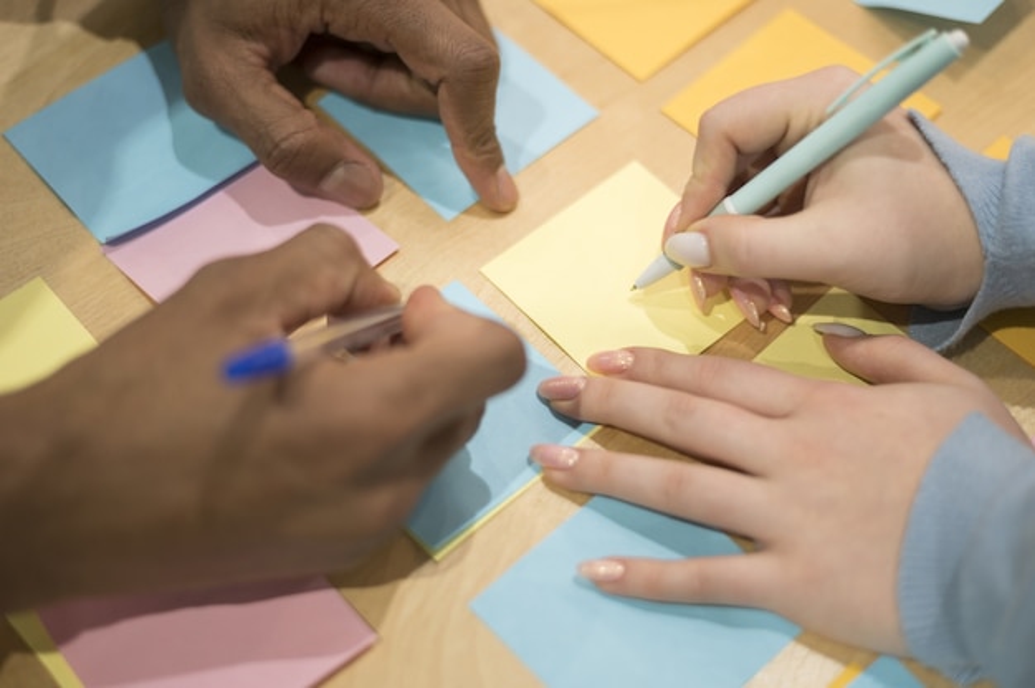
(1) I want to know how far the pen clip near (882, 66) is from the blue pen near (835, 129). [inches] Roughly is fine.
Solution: Roughly 1 in.
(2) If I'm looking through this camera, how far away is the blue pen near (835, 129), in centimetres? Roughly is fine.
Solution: About 46 cm from the camera.
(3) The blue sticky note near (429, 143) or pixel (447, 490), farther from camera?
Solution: That would be the blue sticky note near (429, 143).
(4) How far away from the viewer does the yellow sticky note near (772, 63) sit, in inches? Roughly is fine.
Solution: Estimated at 22 in.
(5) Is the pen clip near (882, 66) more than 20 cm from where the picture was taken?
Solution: Yep
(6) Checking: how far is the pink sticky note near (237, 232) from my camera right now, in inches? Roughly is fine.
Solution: I'd estimate 20 in.
